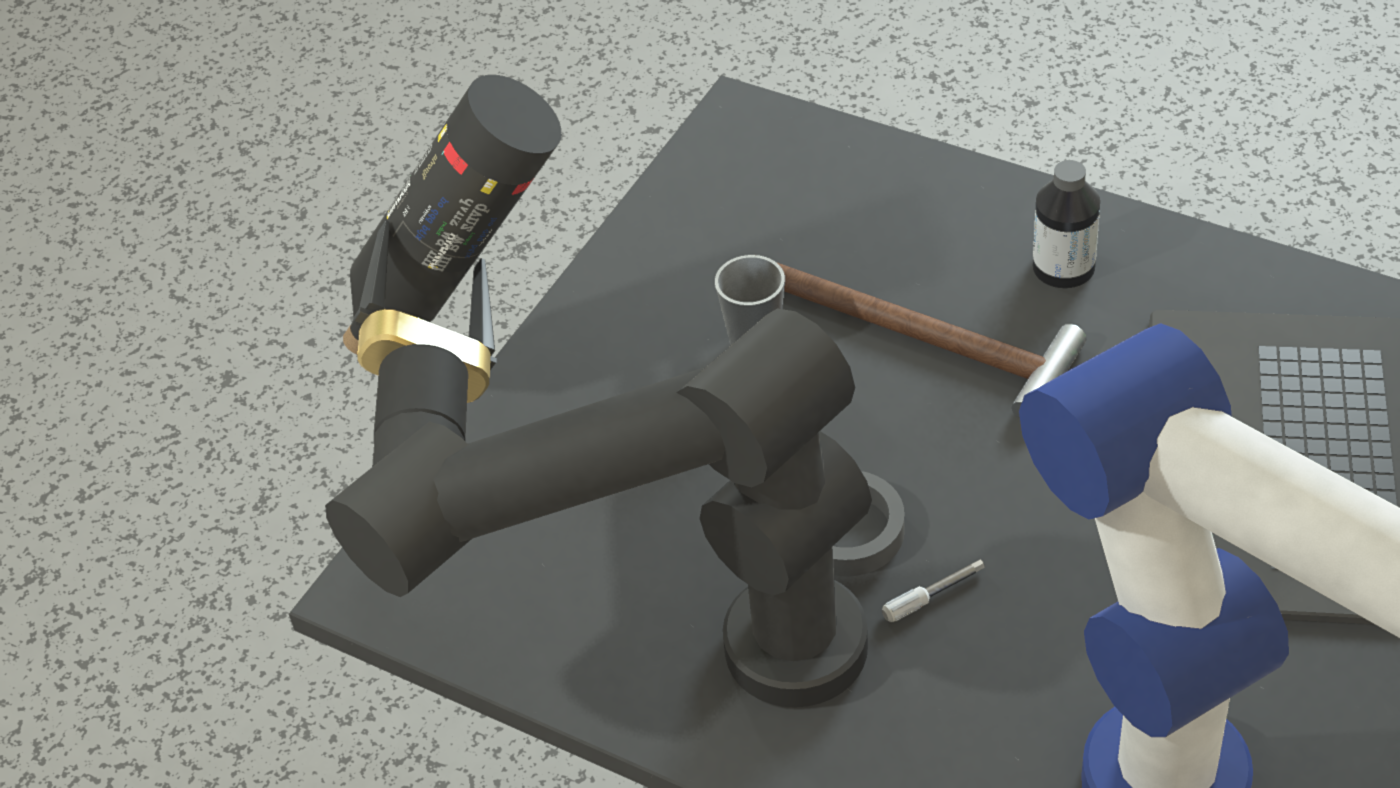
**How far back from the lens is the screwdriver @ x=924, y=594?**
roughly 1.93 metres

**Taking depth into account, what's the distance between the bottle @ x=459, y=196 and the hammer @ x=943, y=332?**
roughly 0.52 metres

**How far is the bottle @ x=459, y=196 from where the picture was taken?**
roughly 1.87 metres

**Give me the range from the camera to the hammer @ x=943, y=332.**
roughly 2.13 metres

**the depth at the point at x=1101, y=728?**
roughly 1.80 metres

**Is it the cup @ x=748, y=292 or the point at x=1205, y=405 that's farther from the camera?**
the cup @ x=748, y=292

